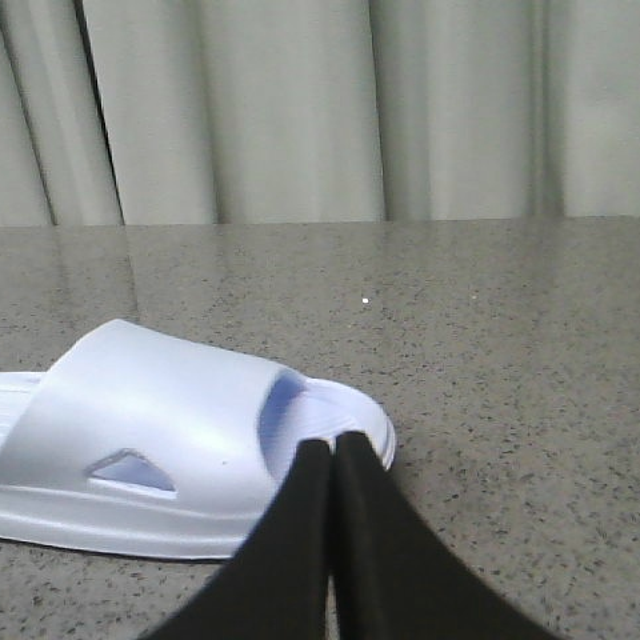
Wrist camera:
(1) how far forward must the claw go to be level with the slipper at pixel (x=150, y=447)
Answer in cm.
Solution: About 9.3 centimetres.
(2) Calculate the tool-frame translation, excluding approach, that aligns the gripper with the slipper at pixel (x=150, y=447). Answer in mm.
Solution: 62 millimetres left; 52 millimetres down.
